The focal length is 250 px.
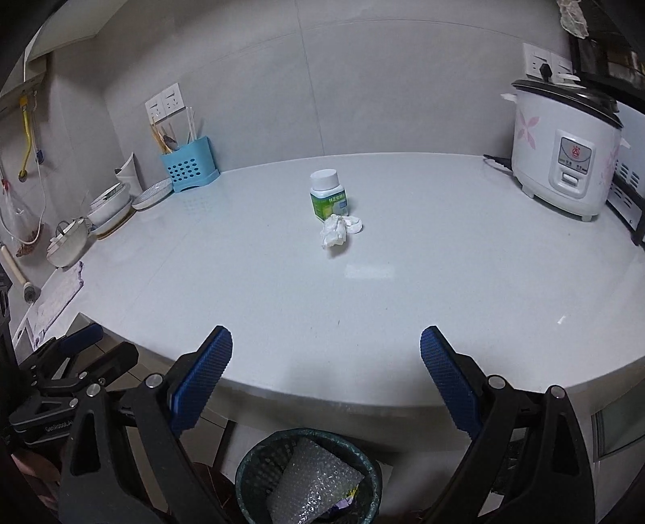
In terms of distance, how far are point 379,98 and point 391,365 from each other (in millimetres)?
535

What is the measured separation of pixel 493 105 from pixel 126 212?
107.2 centimetres

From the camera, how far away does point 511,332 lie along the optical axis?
0.176 m

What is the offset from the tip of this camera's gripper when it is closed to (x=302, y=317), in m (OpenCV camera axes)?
(-0.027, 0.016, 0.106)

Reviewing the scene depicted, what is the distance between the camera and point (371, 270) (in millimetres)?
268

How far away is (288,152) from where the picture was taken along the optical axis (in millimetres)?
598

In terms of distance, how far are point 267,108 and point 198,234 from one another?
1.193 ft

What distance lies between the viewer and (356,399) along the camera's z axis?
0.550 ft

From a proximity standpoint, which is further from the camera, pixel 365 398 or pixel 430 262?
pixel 430 262

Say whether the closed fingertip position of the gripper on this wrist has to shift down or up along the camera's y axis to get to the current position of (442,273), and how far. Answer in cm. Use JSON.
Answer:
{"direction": "up", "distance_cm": 2.5}

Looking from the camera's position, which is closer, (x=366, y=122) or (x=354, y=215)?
(x=354, y=215)

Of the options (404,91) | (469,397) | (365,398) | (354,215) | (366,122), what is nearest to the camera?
(469,397)

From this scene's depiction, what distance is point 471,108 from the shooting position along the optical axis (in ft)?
1.371

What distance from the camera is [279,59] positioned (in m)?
0.426

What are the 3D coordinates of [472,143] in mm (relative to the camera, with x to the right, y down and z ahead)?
(345, -287, 475)

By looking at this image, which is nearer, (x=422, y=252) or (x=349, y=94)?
(x=422, y=252)

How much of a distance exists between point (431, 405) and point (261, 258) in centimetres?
25.7

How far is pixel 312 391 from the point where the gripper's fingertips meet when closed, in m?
0.082

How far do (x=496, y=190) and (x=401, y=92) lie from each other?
295 mm

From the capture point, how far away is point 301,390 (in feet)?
0.590

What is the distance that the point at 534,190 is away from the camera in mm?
311

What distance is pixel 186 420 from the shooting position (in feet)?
0.198

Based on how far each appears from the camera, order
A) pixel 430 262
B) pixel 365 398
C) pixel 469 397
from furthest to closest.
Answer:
pixel 430 262 → pixel 365 398 → pixel 469 397

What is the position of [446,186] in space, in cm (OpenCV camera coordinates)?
(20.7, -13.4, 38.9)

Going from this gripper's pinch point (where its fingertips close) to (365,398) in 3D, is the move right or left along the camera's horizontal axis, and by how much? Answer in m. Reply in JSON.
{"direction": "right", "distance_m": 0.027}

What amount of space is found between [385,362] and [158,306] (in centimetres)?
29.3

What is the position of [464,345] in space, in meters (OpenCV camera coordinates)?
(0.116, 0.071, 0.181)
